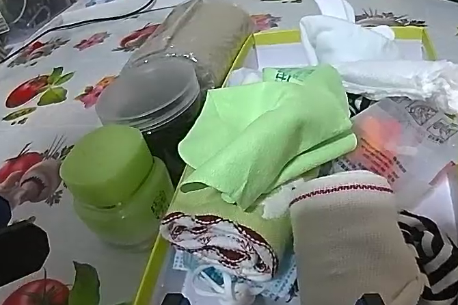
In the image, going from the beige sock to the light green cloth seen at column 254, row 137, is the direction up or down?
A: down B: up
B
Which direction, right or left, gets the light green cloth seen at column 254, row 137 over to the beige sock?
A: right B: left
A
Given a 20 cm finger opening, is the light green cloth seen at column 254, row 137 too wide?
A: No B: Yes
A
